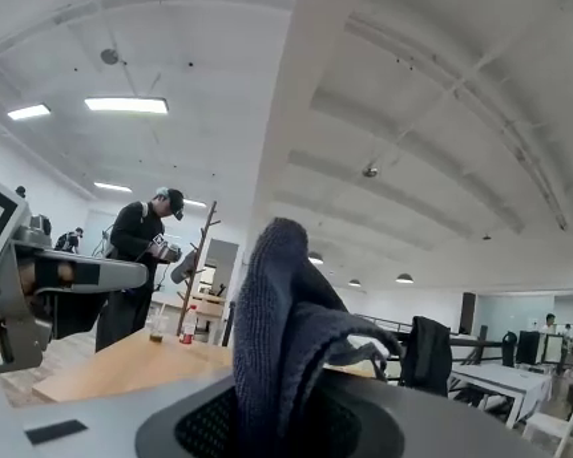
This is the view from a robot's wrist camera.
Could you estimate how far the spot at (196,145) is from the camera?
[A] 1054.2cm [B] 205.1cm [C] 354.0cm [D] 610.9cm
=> C
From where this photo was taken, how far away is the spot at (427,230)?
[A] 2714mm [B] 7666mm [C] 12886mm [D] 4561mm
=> D
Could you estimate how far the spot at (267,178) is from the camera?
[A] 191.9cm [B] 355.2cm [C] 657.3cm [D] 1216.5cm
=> A
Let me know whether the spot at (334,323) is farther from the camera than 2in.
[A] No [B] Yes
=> B
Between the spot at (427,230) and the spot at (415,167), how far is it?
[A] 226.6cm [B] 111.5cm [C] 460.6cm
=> A
